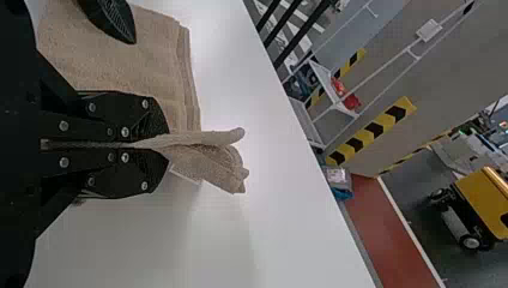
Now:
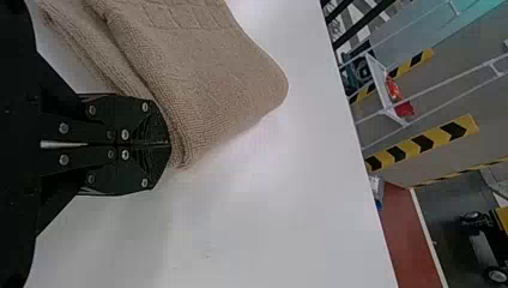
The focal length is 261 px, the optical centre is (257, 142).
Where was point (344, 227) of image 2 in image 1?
[279, 155]
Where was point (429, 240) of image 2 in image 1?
[405, 223]
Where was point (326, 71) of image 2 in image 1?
[254, 53]
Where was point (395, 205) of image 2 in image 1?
[367, 194]
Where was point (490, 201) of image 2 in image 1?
[451, 178]
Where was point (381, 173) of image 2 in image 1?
[347, 164]
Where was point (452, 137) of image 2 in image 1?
[396, 119]
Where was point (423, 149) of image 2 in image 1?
[376, 135]
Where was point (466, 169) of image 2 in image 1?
[419, 148]
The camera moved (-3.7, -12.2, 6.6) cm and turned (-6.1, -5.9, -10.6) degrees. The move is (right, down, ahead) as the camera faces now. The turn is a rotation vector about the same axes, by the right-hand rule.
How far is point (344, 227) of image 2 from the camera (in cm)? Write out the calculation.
In image 1: (279, 155)
Lens distortion: small
With the camera's turn undone = (279, 155) rotated by (6.1, 5.9, 10.6) degrees = (306, 134)
Shift in y = 134 - 227 = -93 px
Pixels from centre = 134 - 142 = -8 px
Depth = (focal length * move down - pixels from centre * move ahead) / shift = (261 * (-12.2) - (-8) * 6.6) / (-93) = (-3184.2 - (-52.8)) / (-93) = -3131.4 / (-93) = 33.7 cm
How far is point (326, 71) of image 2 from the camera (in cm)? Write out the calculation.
In image 1: (254, 53)
Lens distortion: small
With the camera's turn undone = (254, 53) rotated by (6.1, 5.9, 10.6) degrees = (301, 24)
Shift in y = 24 - 71 = -47 px
Pixels from centre = 24 - 142 = -118 px
Depth = (focal length * move down - pixels from centre * move ahead) / shift = (261 * (-12.2) - (-118) * 6.6) / (-47) = (-3184.2 - (-778.8)) / (-47) = -2405.4 / (-47) = 51.2 cm
